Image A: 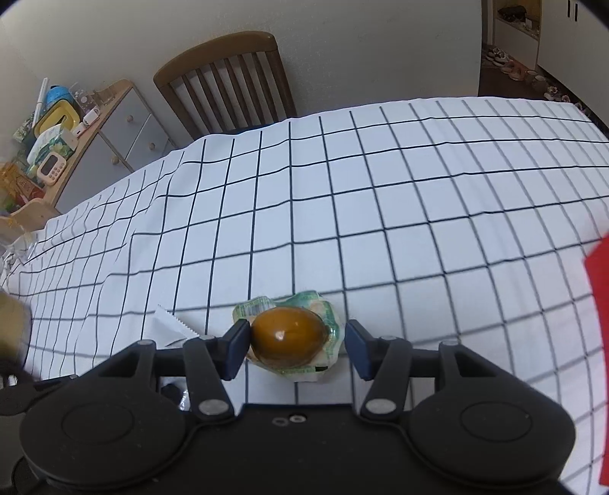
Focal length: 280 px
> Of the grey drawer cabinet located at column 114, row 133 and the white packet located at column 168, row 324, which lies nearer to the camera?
The white packet.
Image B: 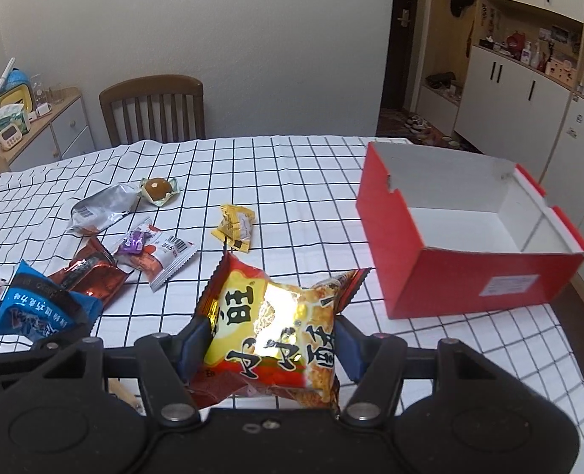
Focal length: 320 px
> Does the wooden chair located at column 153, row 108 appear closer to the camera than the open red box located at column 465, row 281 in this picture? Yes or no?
No.
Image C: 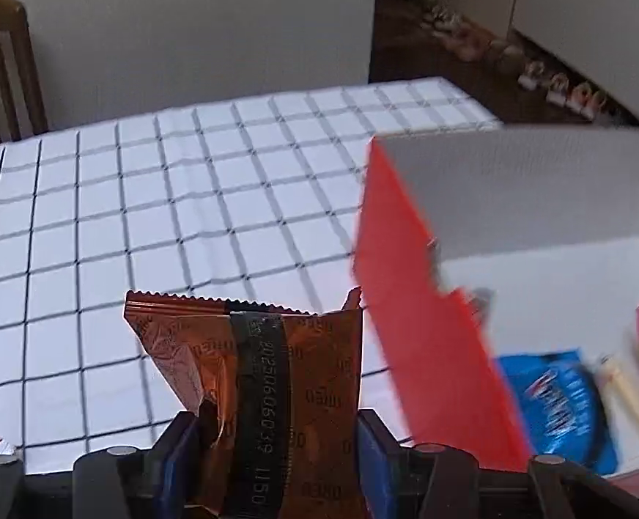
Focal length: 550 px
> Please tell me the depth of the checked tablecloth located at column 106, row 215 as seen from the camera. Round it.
40 cm.
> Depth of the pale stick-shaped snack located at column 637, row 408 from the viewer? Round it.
29 cm.
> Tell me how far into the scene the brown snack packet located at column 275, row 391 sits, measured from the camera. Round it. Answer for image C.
13 cm.
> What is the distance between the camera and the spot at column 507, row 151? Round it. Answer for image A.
23 cm.
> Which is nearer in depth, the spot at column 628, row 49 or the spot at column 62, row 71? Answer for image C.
The spot at column 62, row 71.
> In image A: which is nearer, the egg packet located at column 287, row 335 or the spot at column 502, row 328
The egg packet located at column 287, row 335.
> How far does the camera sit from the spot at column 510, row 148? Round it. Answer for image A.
23 cm.
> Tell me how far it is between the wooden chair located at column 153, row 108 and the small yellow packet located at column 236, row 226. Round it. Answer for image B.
100 cm.
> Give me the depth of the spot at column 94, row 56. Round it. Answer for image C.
104 cm.
